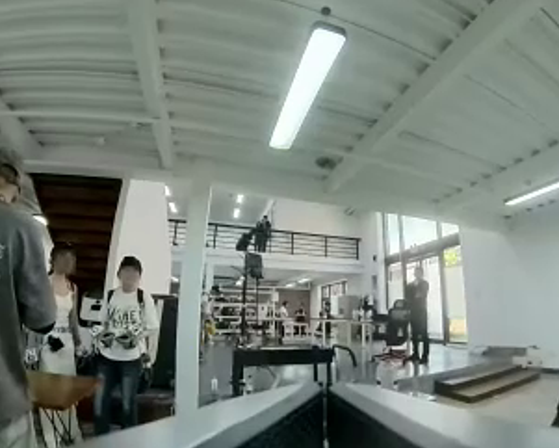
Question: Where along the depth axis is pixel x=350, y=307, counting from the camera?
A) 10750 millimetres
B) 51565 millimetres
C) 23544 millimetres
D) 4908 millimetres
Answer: D) 4908 millimetres

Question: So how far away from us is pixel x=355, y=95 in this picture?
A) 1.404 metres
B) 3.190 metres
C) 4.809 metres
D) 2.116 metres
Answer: D) 2.116 metres

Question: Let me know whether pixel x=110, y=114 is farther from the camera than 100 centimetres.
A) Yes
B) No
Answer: A) Yes

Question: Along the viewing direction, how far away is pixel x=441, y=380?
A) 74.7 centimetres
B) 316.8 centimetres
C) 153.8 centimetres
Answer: B) 316.8 centimetres

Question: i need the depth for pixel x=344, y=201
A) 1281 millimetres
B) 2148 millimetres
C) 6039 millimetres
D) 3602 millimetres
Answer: D) 3602 millimetres

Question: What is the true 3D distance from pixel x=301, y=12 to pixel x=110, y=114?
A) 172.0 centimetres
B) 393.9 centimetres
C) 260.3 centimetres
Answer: A) 172.0 centimetres

